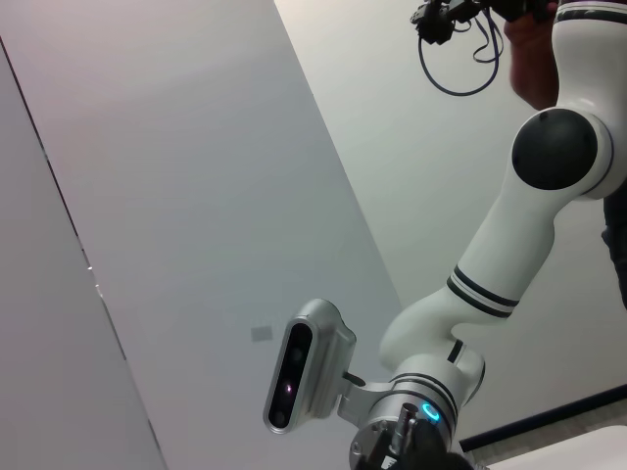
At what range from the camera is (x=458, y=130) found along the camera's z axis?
83.93 inches

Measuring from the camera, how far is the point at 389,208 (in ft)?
7.127

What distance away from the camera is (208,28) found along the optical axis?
2.906 feet

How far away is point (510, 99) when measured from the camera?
210.4 cm

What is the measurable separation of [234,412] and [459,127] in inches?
61.60

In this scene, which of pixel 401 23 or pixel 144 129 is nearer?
pixel 144 129

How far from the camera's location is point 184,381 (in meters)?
0.871

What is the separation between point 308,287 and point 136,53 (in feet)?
1.427

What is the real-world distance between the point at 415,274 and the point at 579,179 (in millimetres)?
1677

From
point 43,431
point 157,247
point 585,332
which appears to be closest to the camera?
point 43,431

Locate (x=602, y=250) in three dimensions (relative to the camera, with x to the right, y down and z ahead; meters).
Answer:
(1.030, 0.043, 2.105)

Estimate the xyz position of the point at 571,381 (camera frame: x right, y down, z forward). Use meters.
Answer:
(0.930, 0.505, 2.118)

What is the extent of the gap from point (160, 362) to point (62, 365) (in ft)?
0.512

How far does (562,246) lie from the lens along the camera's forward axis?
2112 mm

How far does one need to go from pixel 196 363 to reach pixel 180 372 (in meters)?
0.027

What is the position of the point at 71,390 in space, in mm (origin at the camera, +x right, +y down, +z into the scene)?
(-293, 190, 749)

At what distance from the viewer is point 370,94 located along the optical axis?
2.180m

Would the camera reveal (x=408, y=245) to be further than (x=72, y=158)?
Yes

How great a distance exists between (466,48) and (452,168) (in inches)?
16.91

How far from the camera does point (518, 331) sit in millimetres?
2126

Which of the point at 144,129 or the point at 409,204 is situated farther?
the point at 409,204

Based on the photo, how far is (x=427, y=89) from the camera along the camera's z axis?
2.149 meters

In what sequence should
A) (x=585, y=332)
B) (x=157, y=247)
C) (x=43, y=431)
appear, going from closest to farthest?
(x=43, y=431) < (x=157, y=247) < (x=585, y=332)
